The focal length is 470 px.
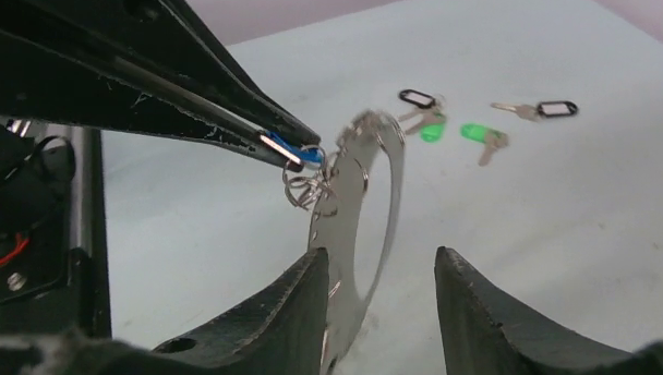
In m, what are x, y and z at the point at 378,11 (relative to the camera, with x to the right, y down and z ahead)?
(0.074, -0.265, 0.712)

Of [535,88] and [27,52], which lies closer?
[27,52]

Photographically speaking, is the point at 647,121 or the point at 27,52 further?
the point at 647,121

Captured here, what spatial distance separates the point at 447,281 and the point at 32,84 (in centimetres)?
10.8

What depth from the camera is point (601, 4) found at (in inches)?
25.76

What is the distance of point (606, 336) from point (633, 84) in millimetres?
340

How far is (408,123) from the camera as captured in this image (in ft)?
1.74

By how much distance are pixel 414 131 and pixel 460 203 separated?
113mm

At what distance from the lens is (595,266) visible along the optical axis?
37.4 cm

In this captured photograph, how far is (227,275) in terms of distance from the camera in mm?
424

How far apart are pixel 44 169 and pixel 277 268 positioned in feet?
0.93

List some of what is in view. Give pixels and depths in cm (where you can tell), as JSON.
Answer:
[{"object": "blue tag", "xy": [299, 153], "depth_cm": 16.5}, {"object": "keyring", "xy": [359, 218]}]

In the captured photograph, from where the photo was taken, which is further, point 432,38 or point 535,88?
point 432,38

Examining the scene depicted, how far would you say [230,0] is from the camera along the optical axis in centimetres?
72.5

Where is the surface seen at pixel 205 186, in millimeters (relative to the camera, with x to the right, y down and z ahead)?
(-128, 0, 503)

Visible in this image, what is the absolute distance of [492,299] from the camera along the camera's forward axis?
0.10 metres

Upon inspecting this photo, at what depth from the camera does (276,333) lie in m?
0.08

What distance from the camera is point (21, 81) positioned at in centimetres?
11.2
